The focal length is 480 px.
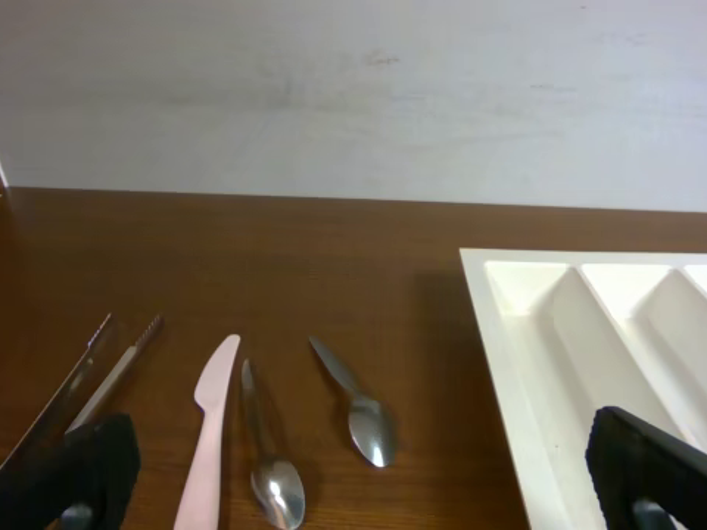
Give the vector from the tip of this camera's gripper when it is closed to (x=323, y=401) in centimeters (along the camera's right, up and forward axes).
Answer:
(-2.2, -5.9, 23.0)

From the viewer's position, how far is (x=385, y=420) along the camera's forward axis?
0.290 m

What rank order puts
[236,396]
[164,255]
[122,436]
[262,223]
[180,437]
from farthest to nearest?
[262,223] → [164,255] → [236,396] → [180,437] → [122,436]

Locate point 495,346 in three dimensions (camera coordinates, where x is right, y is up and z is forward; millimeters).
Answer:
(91, -52, 302)

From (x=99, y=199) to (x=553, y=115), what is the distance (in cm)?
57.1

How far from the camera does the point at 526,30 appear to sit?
507 millimetres

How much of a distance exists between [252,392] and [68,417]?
0.389ft

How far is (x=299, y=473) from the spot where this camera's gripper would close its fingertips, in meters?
0.205

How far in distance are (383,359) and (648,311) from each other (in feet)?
0.753

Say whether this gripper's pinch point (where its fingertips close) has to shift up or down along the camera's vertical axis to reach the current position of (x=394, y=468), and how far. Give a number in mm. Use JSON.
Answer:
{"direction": "down", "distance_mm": 86}

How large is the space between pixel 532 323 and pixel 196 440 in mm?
273

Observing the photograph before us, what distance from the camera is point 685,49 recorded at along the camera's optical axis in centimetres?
50.0

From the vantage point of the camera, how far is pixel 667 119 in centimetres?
53.6

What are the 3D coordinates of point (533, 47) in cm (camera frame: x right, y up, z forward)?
(19.7, 23.8, 51.5)

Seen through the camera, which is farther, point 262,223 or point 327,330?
point 262,223

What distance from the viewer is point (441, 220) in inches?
22.33

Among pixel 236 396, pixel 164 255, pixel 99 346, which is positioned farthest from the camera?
pixel 164 255

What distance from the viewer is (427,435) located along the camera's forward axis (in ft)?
0.985

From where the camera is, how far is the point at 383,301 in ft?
1.403

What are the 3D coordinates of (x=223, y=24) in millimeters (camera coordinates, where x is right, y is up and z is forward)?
(-145, 268, 534)

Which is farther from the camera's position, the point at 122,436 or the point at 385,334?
the point at 385,334

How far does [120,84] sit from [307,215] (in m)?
0.273

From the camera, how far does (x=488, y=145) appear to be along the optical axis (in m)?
0.571

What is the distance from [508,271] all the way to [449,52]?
0.277 meters

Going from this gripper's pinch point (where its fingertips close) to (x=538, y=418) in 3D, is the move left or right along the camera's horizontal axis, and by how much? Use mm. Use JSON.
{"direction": "right", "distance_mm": 120}

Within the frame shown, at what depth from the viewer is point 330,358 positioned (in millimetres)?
358

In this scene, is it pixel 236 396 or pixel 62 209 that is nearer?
pixel 236 396
